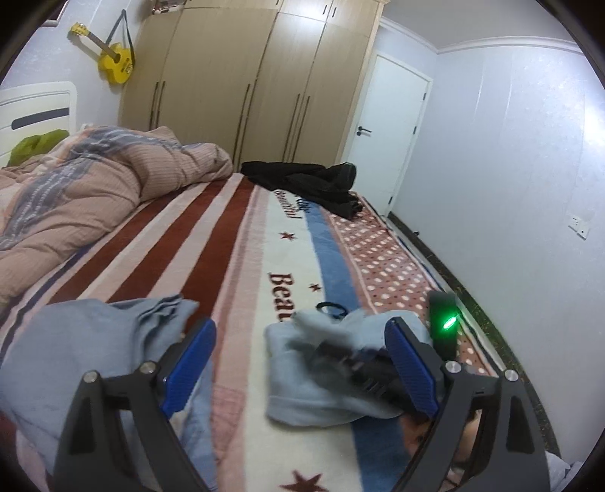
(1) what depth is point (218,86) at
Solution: about 1.446 metres
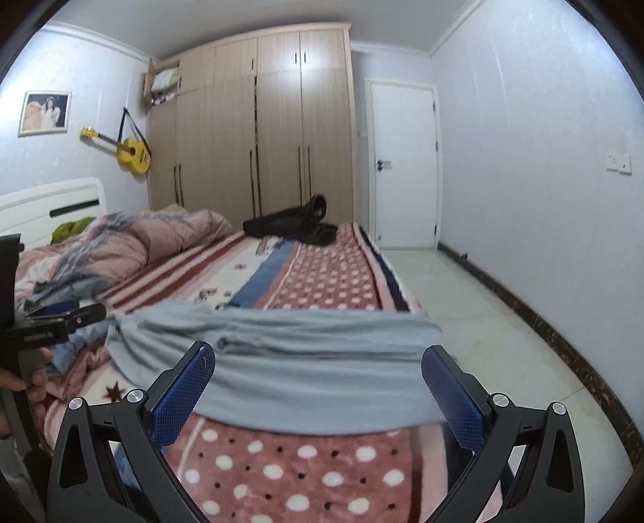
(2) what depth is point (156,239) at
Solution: about 0.971 metres
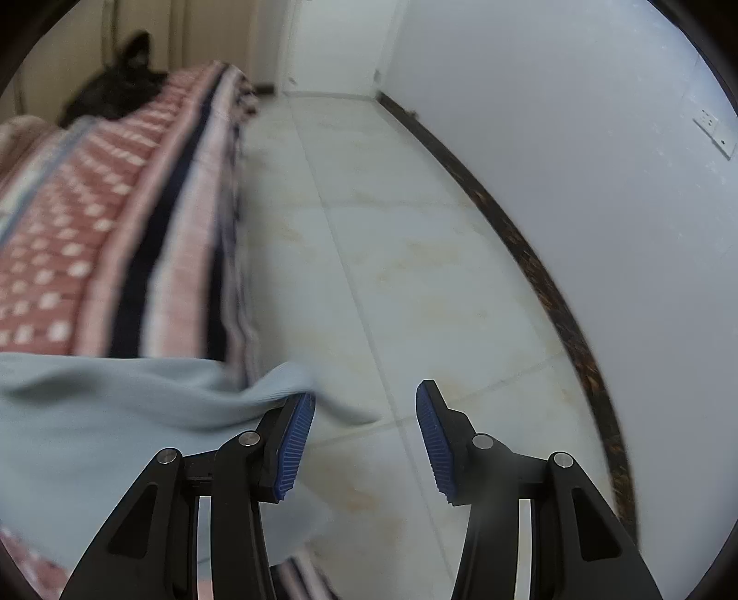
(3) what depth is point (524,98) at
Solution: about 0.827 metres
